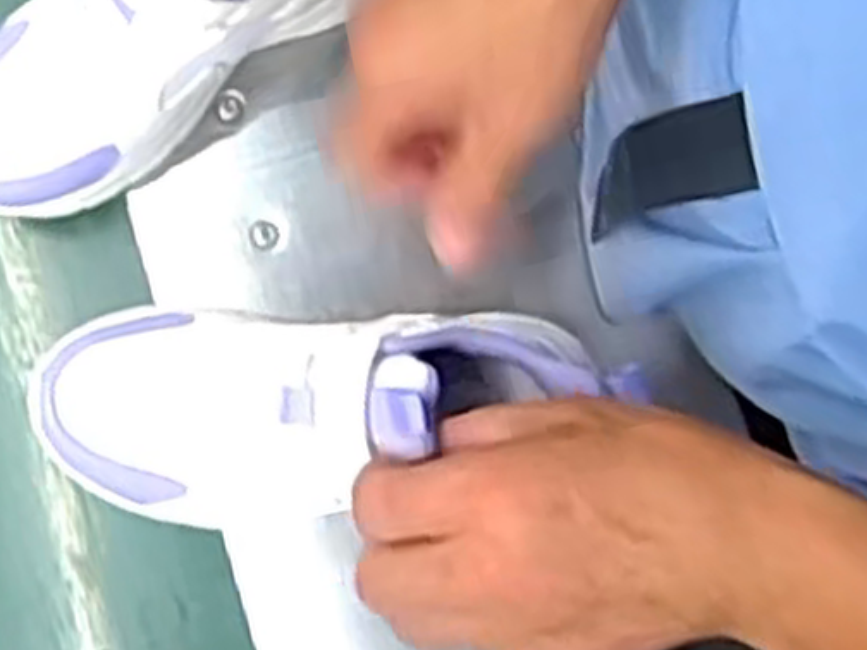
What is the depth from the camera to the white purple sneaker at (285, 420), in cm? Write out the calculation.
Edge pixels: (30, 377), (619, 389)
Actual size across the view ≈ 23.7 cm
Size in the image = √((619 - 30)² + (389 - 377)²) = 589 px
Focal length ≈ 1330 px
Depth = focal length × actual size / size in the image = 1330 × 23.7 / 589 = 53.5 cm
